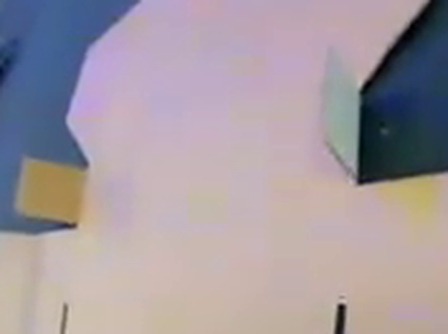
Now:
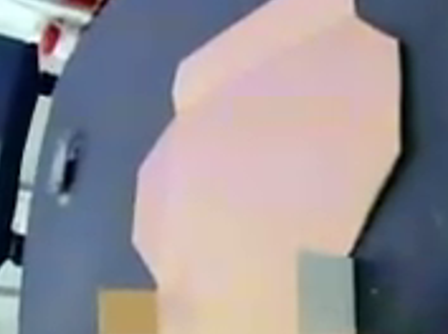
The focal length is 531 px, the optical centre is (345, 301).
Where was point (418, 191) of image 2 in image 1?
[444, 37]
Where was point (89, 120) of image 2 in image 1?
[31, 21]
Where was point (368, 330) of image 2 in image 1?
[373, 172]
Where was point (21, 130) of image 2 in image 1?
out of view
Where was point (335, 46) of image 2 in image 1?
out of view
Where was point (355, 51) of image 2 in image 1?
out of view
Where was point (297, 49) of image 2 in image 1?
out of view
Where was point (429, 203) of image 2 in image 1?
out of view
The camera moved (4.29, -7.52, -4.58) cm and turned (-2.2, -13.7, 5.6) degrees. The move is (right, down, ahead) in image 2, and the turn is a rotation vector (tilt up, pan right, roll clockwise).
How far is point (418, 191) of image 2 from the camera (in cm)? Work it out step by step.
Same point in image 1: (444, 37)
Lens distortion: too large to triangulate
Depth: about 22.6 cm
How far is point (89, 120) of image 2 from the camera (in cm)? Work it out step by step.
Same point in image 1: (31, 21)
Lens distortion: too large to triangulate
Depth: about 56.9 cm
